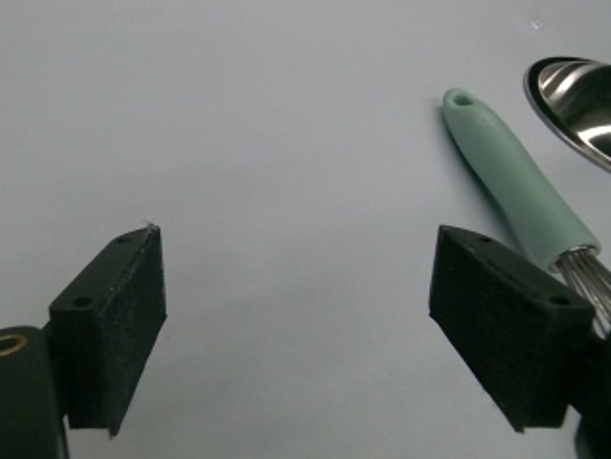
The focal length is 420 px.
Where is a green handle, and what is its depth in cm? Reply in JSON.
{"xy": [552, 232], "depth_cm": 17.1}
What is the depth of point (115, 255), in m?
0.08
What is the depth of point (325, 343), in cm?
15.3
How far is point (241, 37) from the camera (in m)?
0.27
